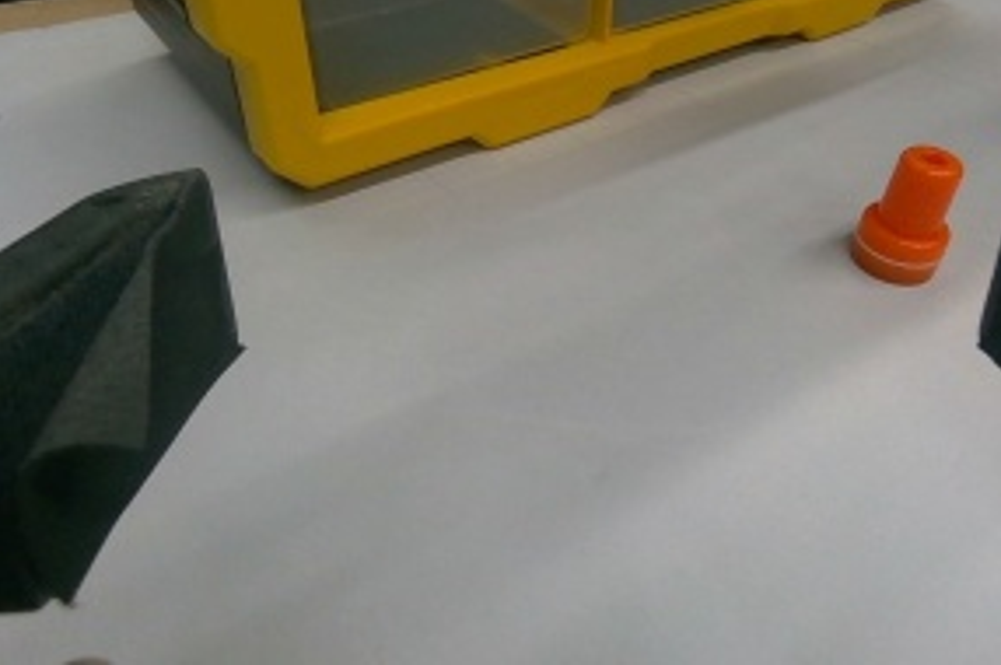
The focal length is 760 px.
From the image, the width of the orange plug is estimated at 2.1 cm.
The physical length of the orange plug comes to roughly 4.1 cm.
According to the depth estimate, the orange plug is 21.8 cm from the camera.
